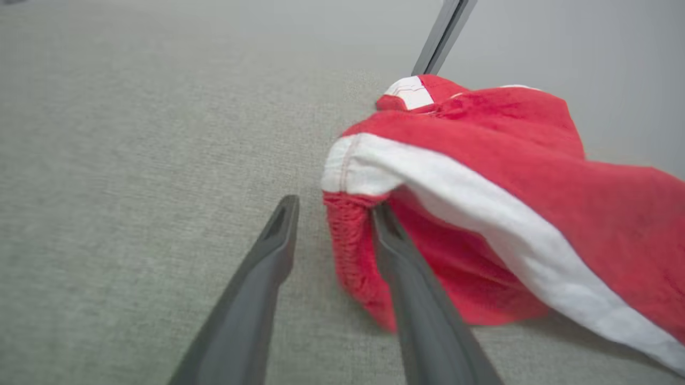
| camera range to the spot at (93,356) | 9 centimetres |
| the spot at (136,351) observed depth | 10 centimetres |
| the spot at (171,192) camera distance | 14 centimetres |
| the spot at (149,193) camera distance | 14 centimetres |
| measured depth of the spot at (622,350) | 15 centimetres |
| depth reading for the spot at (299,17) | 58 centimetres |
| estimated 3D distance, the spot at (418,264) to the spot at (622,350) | 18 centimetres |
